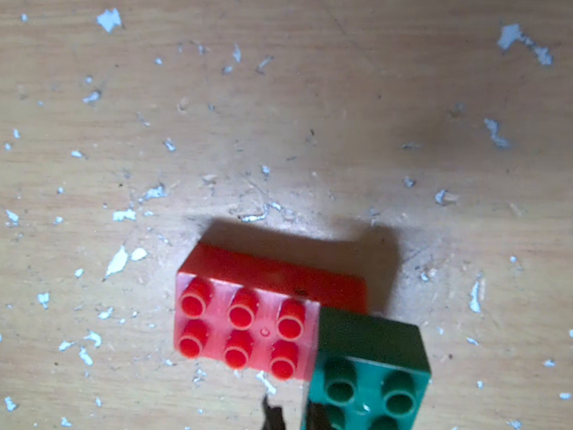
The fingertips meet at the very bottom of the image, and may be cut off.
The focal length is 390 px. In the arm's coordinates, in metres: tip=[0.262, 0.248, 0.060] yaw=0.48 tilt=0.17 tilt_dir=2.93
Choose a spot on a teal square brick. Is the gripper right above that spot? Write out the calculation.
Teal square brick: pixel (370, 378)
Spot straight below the gripper: (300, 354)
Offset right in the image ≈ 0.020 m
Offset up in the image ≈ 0.005 m, ignoring height (the point only appears below the landing spot because of the viewpoint)
Image right, in the arm's axes = (cos(yaw), sin(yaw)) = (cos(0.48), sin(0.48)) = (0.887, 0.462)
Image up, in the arm's axes = (-sin(yaw), cos(yaw)) = (-0.462, 0.887)
Move = offset right × image right + offset up × image up = 0.020 × (0.887, 0.462) + 0.005 × (-0.462, 0.887) = (0.015, 0.014) m
Target = tip + move = (0.262, 0.248) + (0.015, 0.014) = (0.277, 0.262) m
Distance to move = √(0.015² + 0.014²) = 0.021 m
Lined up (within 0.02 m)? 0.021 ≥ 0.02, so no
